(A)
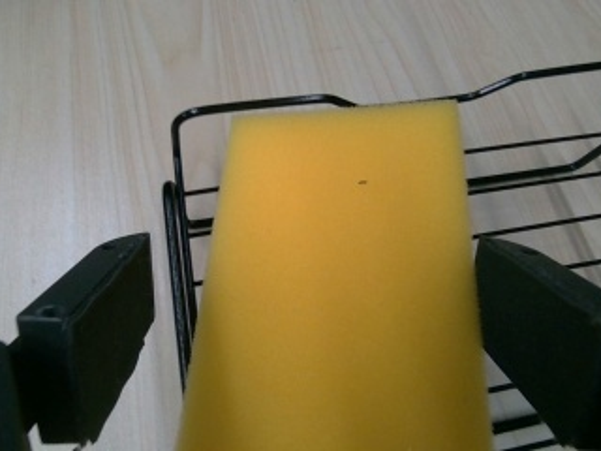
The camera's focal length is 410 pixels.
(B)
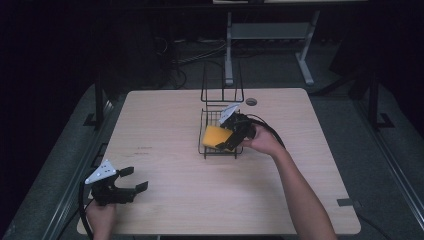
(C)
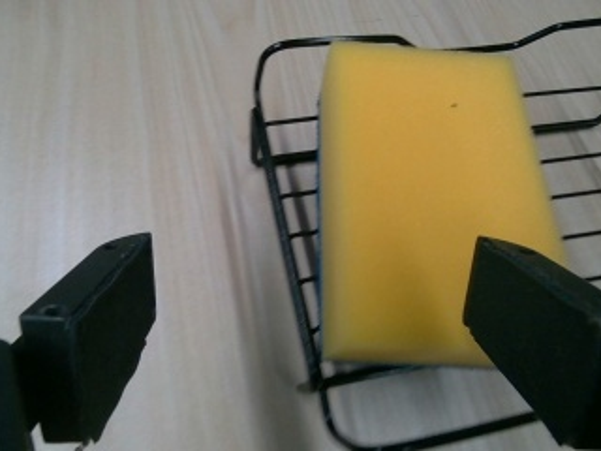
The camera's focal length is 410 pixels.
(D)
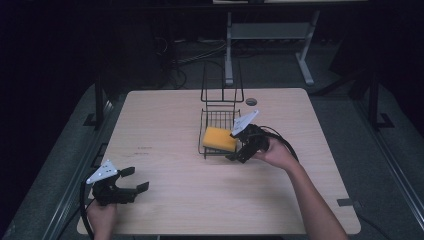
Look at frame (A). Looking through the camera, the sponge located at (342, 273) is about 107 mm away.
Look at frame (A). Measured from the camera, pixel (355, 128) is 127 mm away.
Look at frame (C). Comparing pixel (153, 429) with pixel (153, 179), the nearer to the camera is pixel (153, 429).
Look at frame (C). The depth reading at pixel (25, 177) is 185 mm.
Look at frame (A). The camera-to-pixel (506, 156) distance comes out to 218 mm.
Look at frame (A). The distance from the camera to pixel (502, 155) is 218 mm.
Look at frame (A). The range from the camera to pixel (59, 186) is 185 mm.
